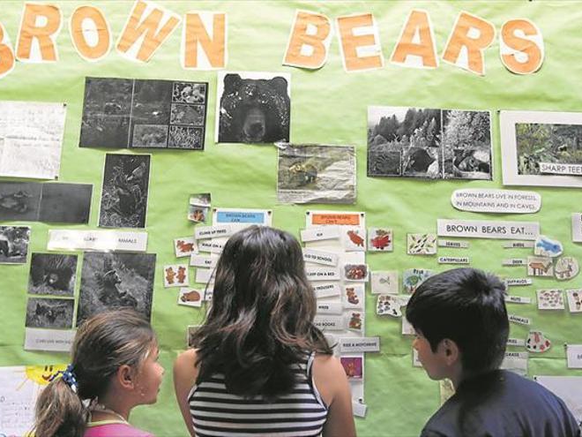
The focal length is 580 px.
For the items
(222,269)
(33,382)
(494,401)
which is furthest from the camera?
(33,382)

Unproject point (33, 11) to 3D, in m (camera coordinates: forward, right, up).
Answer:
(1.78, -0.79, 0.64)

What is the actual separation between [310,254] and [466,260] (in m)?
0.44

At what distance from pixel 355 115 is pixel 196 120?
472mm

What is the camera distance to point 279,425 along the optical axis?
1034mm

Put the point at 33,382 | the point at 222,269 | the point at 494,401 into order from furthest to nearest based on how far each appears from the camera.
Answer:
1. the point at 33,382
2. the point at 222,269
3. the point at 494,401

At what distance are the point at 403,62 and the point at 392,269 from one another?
633 mm

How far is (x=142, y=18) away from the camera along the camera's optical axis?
1.78 metres

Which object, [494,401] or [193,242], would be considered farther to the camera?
[193,242]

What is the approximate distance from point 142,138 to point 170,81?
19cm

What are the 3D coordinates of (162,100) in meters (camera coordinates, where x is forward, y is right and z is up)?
(1.72, -0.38, 0.35)

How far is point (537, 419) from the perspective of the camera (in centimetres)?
93

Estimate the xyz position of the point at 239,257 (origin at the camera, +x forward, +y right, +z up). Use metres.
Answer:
(1.13, -0.10, -0.08)

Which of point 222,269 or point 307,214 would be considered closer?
point 222,269

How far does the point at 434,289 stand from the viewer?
1.05 m

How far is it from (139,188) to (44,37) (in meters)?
0.57

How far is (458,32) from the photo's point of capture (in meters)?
1.79

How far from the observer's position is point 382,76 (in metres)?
1.76

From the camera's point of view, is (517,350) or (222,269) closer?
(222,269)

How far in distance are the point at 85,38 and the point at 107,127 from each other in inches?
11.8

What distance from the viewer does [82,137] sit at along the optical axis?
5.58ft

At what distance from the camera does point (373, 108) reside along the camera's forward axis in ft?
5.70

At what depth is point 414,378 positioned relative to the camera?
161 centimetres
